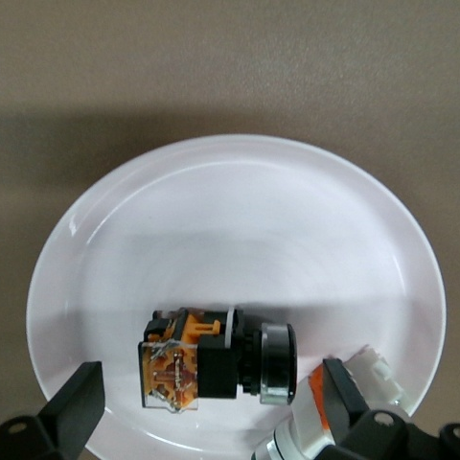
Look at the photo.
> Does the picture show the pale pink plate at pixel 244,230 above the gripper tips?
Yes
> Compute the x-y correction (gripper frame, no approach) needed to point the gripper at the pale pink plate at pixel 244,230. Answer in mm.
Right: 14 mm / up: 59 mm
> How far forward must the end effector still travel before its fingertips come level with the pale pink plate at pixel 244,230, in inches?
0.4 in
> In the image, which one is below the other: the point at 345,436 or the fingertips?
The point at 345,436
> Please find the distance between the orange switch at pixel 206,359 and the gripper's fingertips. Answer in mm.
13 mm
